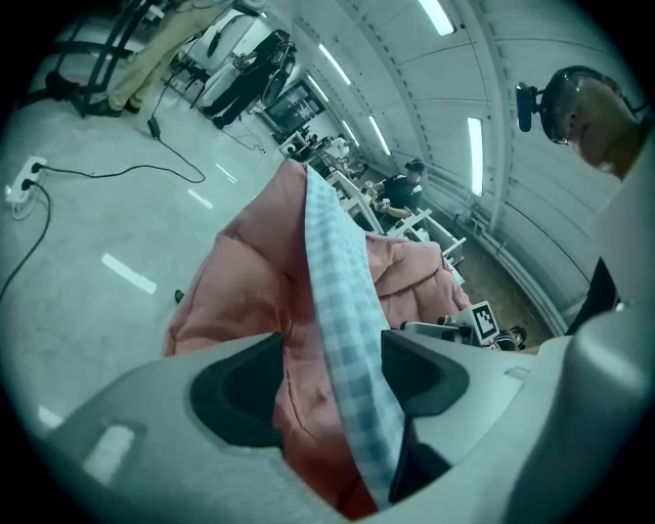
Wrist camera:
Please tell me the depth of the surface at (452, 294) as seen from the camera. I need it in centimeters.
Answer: 45.5 cm
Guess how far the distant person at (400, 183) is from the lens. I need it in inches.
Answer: 65.8 in
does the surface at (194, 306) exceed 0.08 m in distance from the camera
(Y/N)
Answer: Y
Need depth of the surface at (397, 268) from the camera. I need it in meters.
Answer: 0.493 m
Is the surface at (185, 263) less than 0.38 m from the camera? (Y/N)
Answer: N
